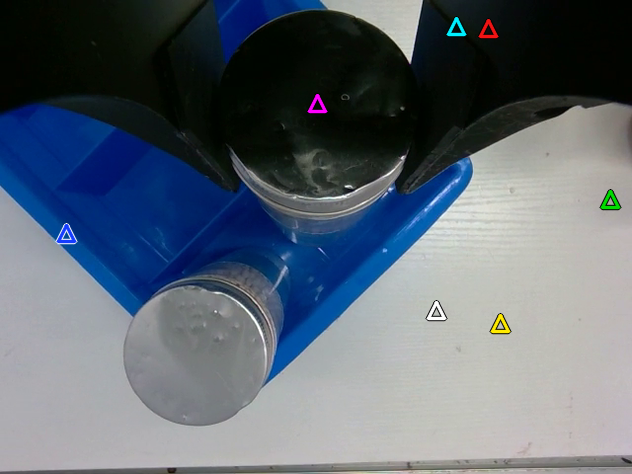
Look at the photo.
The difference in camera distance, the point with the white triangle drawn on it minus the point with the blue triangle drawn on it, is 88 millimeters.
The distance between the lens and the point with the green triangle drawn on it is 299 millimeters.
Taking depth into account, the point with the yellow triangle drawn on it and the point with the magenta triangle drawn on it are 268 millimeters apart.
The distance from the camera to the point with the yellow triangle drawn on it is 305 millimeters.
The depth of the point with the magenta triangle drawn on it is 104 millimeters.
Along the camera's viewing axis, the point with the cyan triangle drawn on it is 88 millimeters out.
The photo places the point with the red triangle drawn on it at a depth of 74 millimeters.
